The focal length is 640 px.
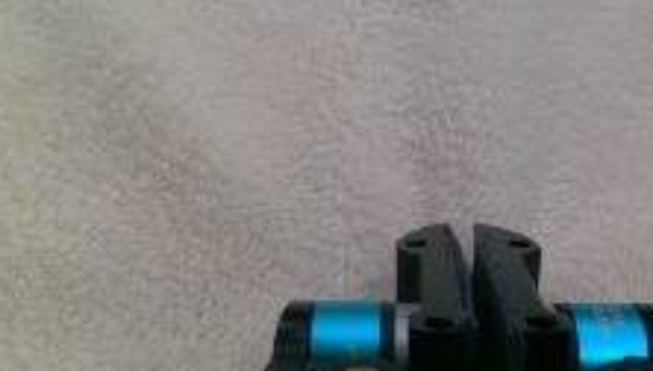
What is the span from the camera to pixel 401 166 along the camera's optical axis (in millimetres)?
152

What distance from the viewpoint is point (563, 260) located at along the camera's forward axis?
135 millimetres

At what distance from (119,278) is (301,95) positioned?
6.1 centimetres

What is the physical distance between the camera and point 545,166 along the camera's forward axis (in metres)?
0.154

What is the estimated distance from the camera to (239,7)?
0.574 feet

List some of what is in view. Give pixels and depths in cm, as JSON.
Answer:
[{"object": "towel", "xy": [395, 60], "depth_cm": 16.7}]

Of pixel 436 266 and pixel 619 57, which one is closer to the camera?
pixel 436 266

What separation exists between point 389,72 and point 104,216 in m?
0.076

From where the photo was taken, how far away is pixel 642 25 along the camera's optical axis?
17.5 cm

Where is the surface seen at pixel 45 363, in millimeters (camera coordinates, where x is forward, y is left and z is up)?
(120, 51, -33)

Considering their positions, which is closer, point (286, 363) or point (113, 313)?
point (286, 363)

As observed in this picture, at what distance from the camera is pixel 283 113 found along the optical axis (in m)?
0.159

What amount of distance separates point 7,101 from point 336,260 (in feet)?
0.293

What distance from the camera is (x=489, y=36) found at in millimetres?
171

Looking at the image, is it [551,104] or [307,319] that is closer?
[307,319]

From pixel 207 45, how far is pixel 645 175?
115 millimetres

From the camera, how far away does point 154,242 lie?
0.465 ft

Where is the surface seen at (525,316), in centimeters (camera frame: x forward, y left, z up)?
(7.8, -2.5, -1.7)
